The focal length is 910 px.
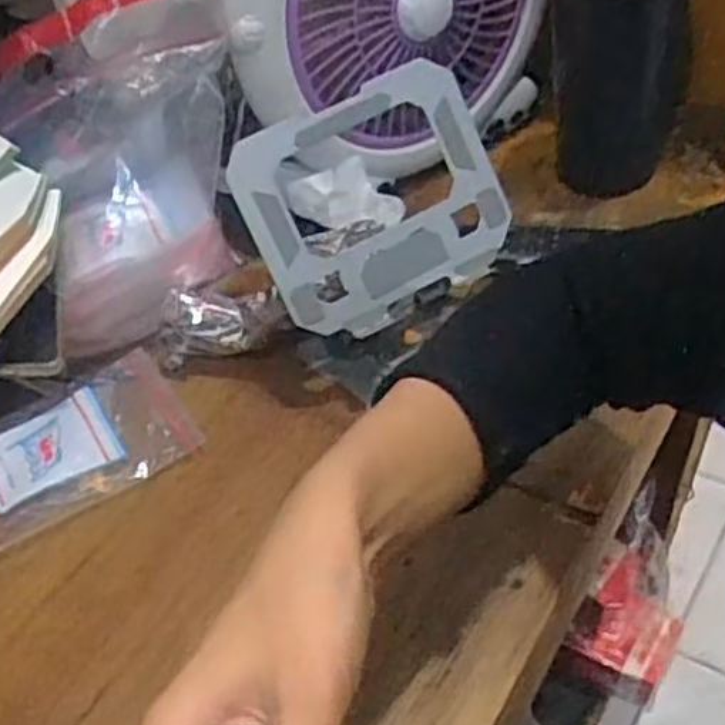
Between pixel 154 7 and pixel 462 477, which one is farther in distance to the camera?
pixel 154 7

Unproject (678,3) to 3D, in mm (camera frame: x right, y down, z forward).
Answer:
(205, -232, 631)

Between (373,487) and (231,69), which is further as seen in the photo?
(231,69)

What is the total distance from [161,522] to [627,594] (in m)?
0.603

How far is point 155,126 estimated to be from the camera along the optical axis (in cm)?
56.9

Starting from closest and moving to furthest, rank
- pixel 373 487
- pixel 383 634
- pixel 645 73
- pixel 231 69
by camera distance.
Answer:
pixel 373 487 < pixel 383 634 < pixel 231 69 < pixel 645 73

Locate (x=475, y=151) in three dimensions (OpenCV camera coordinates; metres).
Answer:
(0.066, -0.124, 0.562)

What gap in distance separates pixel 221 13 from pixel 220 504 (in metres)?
0.288

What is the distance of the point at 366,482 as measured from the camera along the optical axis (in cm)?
30.6

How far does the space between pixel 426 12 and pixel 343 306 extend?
0.715 ft

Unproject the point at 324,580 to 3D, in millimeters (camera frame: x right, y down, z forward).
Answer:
(-12, 66, 267)

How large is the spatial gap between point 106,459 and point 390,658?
218 millimetres

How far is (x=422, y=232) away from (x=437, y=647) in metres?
0.241

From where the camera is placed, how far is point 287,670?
24.7 cm

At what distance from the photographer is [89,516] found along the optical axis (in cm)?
52.5

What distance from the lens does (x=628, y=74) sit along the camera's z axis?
0.686 m

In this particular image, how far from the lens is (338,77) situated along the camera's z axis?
612 mm

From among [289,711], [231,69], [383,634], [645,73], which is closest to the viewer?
[289,711]

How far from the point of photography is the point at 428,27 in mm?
630

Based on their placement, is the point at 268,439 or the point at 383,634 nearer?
the point at 383,634

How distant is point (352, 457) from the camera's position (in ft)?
1.023

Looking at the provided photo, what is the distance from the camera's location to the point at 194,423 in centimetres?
57.0

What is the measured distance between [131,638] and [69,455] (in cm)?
12.9
